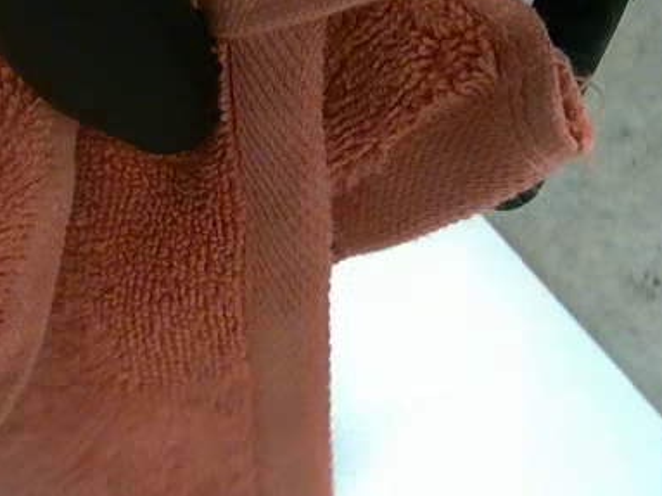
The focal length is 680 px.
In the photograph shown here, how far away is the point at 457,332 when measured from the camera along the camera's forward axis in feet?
1.606

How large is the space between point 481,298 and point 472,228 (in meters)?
0.119

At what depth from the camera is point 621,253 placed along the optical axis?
631 millimetres

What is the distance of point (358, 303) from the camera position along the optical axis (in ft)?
1.413

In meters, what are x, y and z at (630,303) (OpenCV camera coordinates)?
(0.268, 0.049, 0.631)

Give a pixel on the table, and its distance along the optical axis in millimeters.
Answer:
[472, 417], 422 millimeters

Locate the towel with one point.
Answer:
(146, 349)

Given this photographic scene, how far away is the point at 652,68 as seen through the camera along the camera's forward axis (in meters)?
0.602

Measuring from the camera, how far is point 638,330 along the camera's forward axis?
24.77 inches

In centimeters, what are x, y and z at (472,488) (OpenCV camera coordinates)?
(7.4, 12.5, 37.3)

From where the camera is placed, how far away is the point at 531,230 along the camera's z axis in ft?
2.219

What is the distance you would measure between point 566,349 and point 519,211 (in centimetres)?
15.0

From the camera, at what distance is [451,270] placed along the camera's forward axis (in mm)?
563

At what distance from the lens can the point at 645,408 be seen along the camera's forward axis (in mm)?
610
